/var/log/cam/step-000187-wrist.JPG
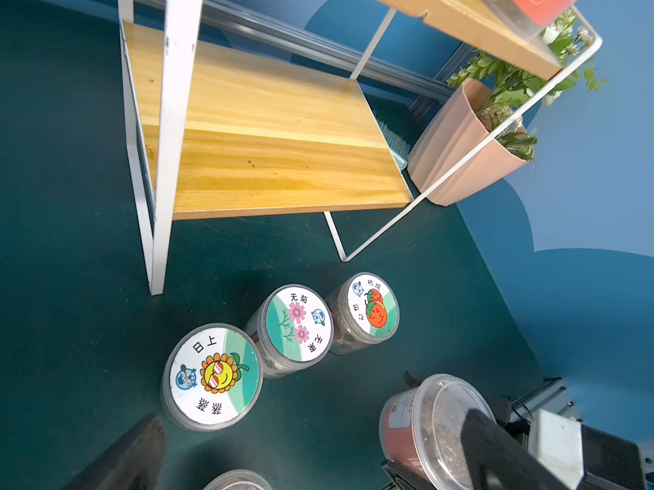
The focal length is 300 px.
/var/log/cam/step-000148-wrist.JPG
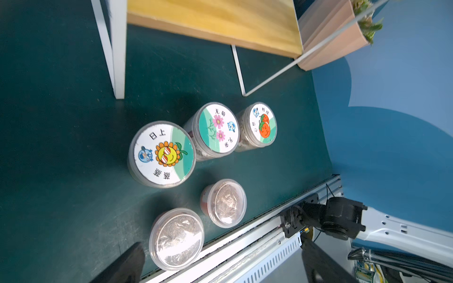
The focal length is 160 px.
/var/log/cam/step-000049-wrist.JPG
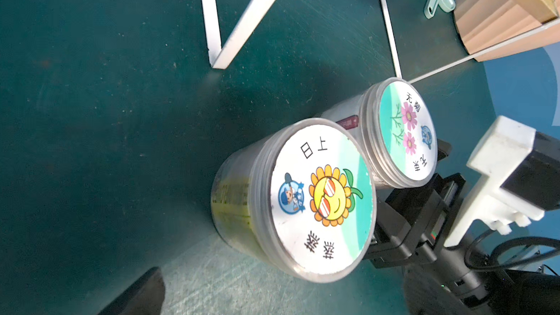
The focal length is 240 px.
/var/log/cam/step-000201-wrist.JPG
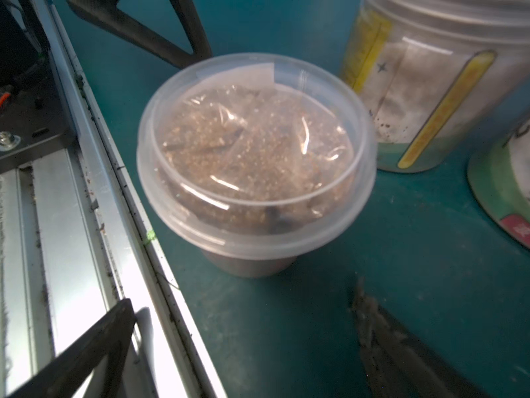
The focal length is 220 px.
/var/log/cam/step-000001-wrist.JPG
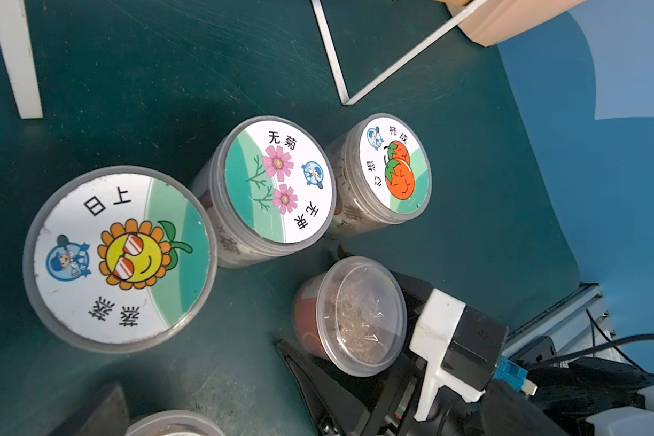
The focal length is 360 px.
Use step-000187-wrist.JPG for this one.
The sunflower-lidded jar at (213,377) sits 189 millimetres from the gripper's fingertips.
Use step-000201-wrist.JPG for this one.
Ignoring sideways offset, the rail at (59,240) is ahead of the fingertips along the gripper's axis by 35 millimetres.
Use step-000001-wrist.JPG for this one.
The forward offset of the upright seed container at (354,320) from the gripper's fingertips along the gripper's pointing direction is 127 millimetres.
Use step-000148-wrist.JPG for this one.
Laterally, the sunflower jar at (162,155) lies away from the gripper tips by 79 millimetres left.
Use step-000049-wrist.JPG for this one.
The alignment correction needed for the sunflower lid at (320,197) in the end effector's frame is 18 millimetres right and 2 millimetres up.
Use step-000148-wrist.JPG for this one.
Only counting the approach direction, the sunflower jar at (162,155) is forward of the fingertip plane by 117 millimetres.
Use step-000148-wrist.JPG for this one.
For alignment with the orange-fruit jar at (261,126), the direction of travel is right.
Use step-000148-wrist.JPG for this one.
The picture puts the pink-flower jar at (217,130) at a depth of 254 millimetres.
